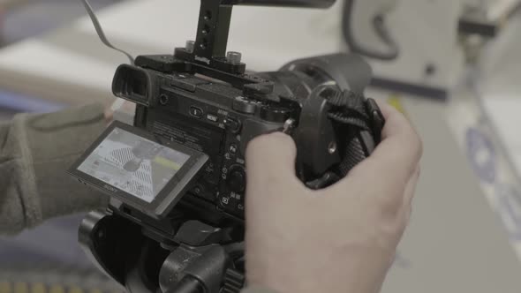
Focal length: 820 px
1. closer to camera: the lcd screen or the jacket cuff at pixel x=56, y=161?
The lcd screen.
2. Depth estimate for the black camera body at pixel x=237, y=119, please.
440 mm.
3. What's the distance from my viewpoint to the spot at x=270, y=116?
432 mm.
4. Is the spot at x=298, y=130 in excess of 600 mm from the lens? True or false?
False.
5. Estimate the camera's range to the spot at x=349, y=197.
401 mm.
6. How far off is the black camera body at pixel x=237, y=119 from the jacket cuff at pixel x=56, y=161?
183 mm.
